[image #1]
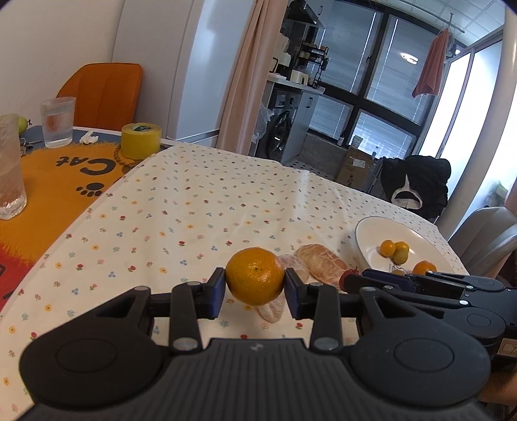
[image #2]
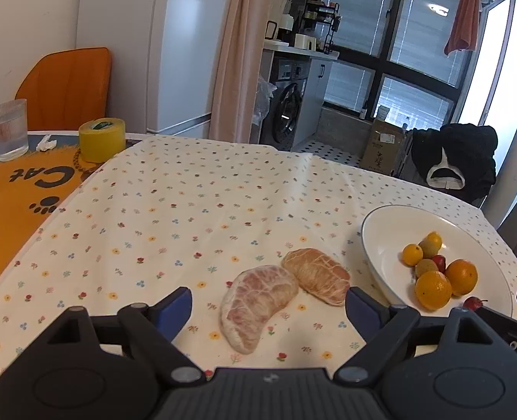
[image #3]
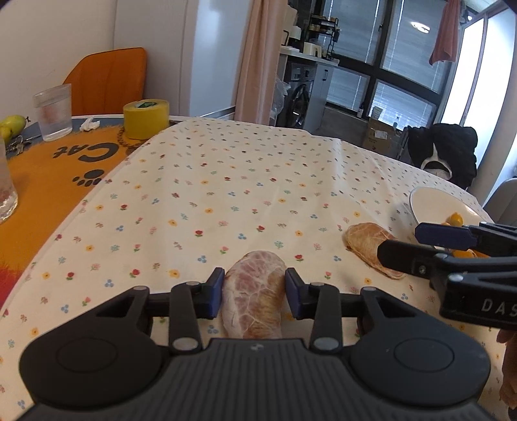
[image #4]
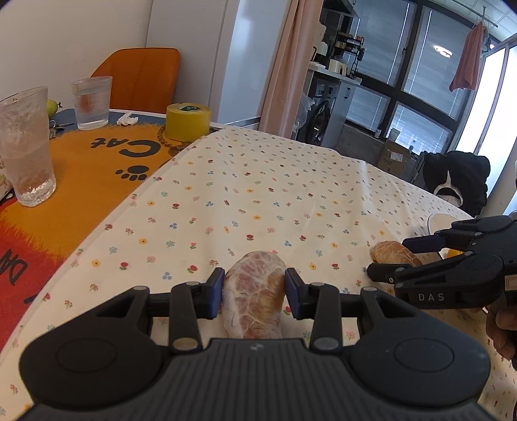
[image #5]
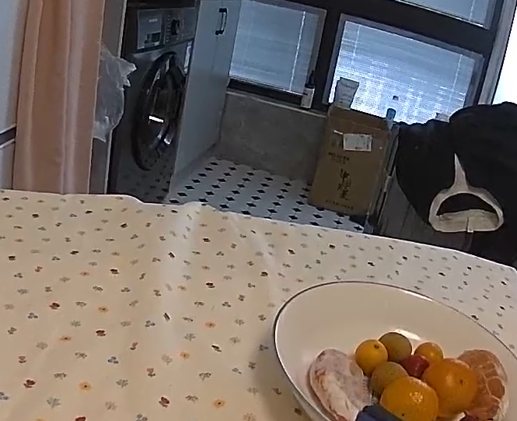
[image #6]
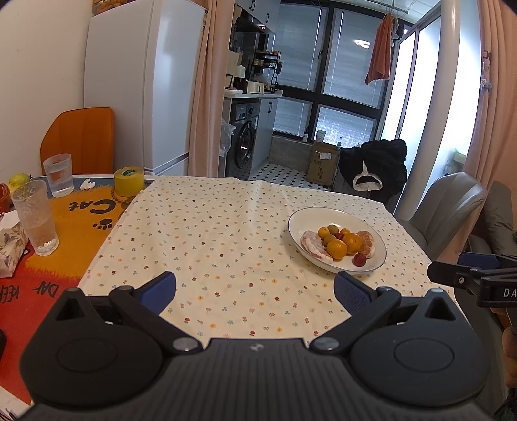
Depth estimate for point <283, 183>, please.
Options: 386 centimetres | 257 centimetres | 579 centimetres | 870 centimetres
257 centimetres
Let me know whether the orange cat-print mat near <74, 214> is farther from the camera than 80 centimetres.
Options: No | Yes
No
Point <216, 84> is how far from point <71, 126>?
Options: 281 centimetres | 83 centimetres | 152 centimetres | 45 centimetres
83 centimetres
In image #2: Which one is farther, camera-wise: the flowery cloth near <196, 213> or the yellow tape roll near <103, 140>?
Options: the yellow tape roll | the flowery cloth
the yellow tape roll
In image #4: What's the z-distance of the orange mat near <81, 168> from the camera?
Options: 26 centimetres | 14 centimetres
26 centimetres
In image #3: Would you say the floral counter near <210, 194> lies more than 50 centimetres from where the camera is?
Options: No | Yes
No
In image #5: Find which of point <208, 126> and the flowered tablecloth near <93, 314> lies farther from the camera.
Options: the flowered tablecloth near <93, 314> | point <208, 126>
point <208, 126>
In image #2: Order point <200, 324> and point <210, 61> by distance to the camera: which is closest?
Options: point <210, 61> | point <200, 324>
point <200, 324>
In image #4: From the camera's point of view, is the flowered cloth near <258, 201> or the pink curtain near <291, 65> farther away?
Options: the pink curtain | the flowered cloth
the pink curtain
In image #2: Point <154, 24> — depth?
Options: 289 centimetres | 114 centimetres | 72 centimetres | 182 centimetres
72 centimetres
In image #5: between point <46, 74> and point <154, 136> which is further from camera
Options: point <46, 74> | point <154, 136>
point <154, 136>
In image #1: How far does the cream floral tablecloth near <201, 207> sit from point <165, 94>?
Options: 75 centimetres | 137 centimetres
75 centimetres
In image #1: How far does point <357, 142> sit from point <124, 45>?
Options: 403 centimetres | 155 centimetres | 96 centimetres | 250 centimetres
250 centimetres
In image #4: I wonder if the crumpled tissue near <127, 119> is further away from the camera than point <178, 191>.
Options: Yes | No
Yes
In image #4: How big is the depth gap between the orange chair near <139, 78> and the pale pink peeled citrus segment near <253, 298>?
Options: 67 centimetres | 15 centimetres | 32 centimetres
67 centimetres
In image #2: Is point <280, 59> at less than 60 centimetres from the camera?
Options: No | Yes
No
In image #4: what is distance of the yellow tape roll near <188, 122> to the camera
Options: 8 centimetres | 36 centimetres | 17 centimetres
36 centimetres
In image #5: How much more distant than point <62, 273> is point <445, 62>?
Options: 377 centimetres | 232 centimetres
232 centimetres
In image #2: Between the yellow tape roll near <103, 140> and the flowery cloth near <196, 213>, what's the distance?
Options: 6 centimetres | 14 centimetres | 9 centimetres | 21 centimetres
21 centimetres
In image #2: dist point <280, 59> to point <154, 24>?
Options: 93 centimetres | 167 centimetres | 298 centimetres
93 centimetres
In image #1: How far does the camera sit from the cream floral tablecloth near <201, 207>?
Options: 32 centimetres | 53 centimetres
32 centimetres
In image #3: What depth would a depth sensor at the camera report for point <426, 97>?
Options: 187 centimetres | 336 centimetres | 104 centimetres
187 centimetres
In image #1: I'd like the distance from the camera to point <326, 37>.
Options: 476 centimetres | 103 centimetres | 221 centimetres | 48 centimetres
221 centimetres
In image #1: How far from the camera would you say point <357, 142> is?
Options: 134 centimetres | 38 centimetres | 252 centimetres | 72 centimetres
252 centimetres
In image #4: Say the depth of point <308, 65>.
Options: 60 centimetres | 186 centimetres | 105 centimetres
105 centimetres
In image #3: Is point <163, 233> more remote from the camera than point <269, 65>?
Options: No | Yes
No
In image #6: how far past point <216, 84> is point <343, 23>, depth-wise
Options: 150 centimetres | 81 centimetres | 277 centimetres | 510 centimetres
81 centimetres
